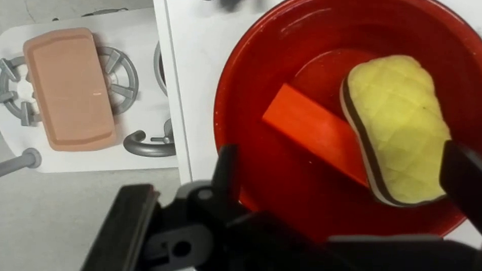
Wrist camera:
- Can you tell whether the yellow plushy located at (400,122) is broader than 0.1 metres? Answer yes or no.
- No
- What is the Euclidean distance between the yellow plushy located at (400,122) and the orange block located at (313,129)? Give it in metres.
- About 0.059 metres.
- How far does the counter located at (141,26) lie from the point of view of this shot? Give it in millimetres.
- Looks like 677 millimetres.
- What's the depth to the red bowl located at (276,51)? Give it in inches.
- Close to 9.3 inches.
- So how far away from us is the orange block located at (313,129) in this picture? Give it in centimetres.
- Approximately 24.2 centimetres.
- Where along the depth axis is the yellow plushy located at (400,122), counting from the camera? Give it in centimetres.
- Roughly 20.2 centimetres from the viewpoint.
